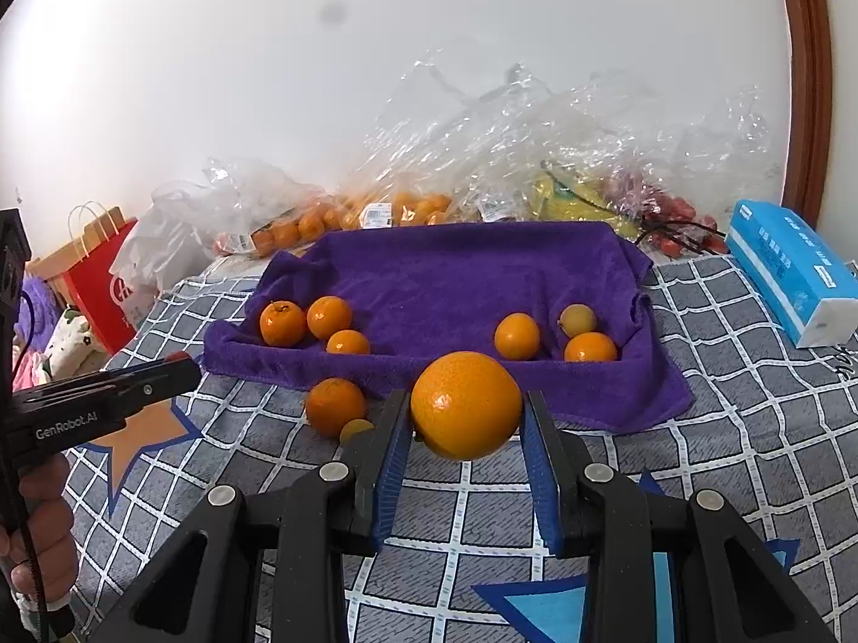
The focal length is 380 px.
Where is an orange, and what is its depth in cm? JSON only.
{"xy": [464, 397], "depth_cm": 10.3}
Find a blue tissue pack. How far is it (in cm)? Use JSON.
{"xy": [771, 248], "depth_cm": 25.2}
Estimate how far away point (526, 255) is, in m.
0.38
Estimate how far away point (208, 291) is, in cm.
42.5
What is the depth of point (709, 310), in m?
0.28
